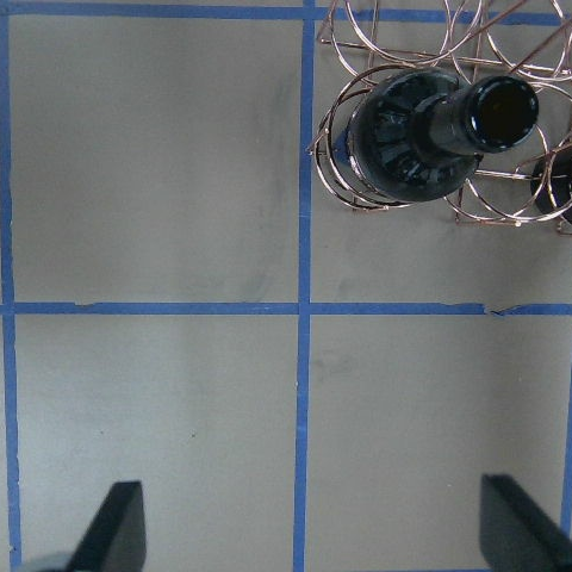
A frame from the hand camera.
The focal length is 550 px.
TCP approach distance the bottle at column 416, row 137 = 11.6 centimeters
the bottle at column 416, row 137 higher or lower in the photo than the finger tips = higher
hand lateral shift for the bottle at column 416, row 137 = 5.9 centimeters to the right
